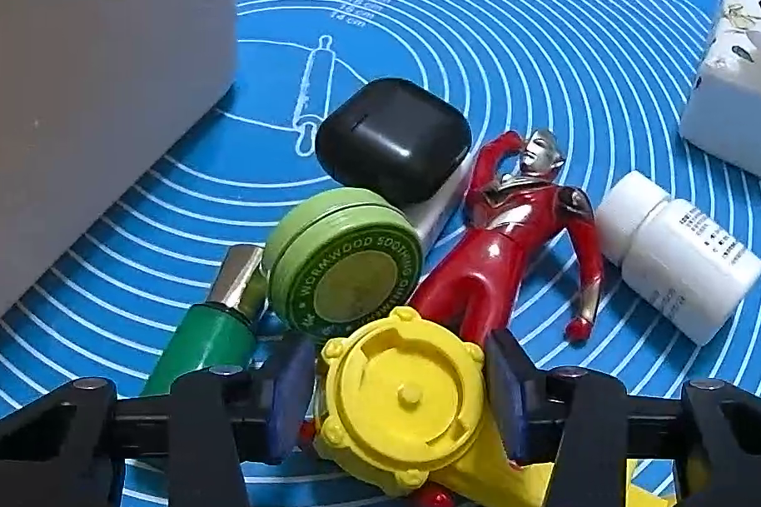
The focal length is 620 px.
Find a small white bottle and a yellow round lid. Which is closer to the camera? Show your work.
Small white bottle: at (675, 256), depth ≈ 19.4 cm
Yellow round lid: at (402, 380), depth ≈ 15.3 cm
Depths: 15.3 < 19.4
Closer to the camera: yellow round lid
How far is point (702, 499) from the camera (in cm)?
5.7
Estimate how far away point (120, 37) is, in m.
0.186
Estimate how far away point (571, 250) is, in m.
0.235
